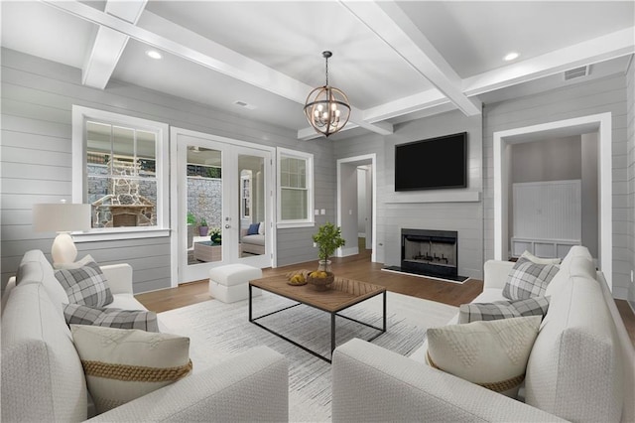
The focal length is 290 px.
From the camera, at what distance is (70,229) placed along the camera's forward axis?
9.02 ft

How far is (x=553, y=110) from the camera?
4109mm

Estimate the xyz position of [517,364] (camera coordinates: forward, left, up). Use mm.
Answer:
(971, -676, -519)

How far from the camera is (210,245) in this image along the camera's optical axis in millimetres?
4781

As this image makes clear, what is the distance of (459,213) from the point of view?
4934 mm

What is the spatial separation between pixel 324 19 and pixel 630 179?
13.1 feet

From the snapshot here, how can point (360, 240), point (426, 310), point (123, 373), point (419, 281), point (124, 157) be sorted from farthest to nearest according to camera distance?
1. point (360, 240)
2. point (419, 281)
3. point (124, 157)
4. point (426, 310)
5. point (123, 373)

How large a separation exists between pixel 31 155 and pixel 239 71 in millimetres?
2499

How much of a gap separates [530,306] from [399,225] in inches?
178

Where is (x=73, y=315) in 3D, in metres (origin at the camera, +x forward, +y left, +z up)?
(1.20, 1.01, -0.43)

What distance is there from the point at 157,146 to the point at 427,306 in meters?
4.28

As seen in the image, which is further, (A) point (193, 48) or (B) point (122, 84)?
(B) point (122, 84)

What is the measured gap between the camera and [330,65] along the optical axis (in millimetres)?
3439

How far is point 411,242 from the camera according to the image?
18.4ft

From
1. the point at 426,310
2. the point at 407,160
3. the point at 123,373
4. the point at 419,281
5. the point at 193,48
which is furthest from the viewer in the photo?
the point at 407,160

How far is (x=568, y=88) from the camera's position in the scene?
399cm

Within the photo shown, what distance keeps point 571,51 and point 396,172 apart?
3.03 metres

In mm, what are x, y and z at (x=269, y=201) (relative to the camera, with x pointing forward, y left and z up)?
(5652, 948, 205)

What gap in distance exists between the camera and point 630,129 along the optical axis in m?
3.37

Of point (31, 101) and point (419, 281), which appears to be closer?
point (31, 101)

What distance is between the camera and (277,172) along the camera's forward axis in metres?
5.77

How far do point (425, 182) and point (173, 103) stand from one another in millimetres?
4421

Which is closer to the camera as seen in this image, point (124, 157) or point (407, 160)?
point (124, 157)
